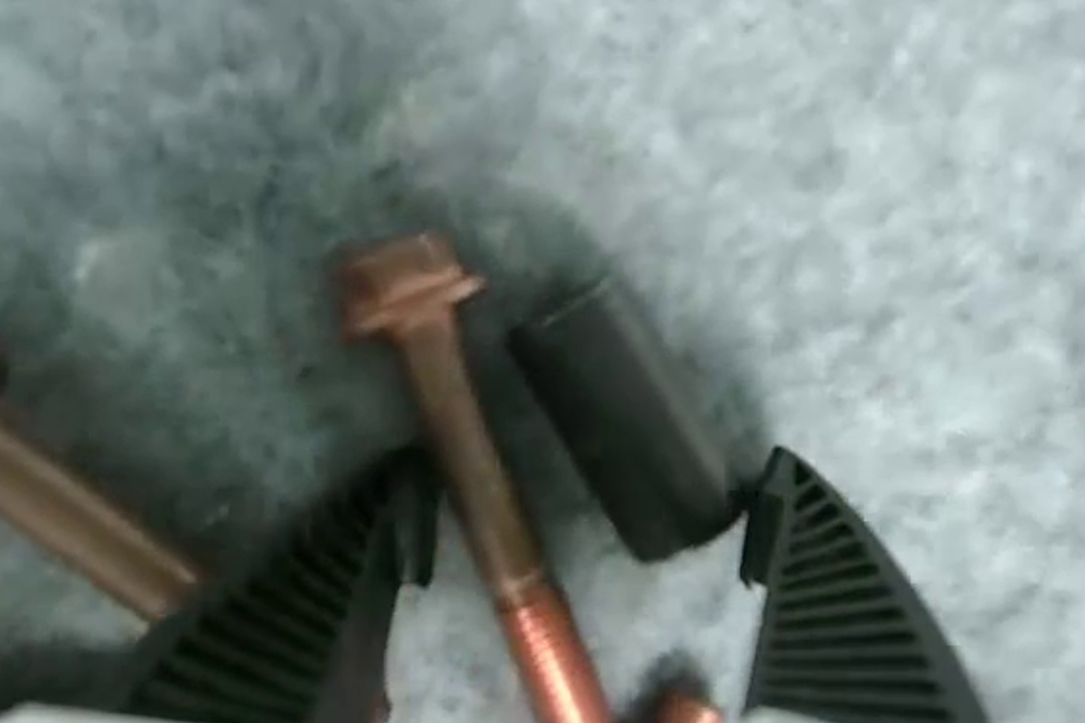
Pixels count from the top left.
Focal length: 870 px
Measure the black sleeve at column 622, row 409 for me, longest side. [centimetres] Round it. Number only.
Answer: 3
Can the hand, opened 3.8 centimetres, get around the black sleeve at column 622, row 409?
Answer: yes
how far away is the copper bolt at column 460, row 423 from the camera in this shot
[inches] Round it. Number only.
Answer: 4
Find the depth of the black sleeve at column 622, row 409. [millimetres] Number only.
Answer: 107
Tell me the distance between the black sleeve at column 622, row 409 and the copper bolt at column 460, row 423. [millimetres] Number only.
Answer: 20
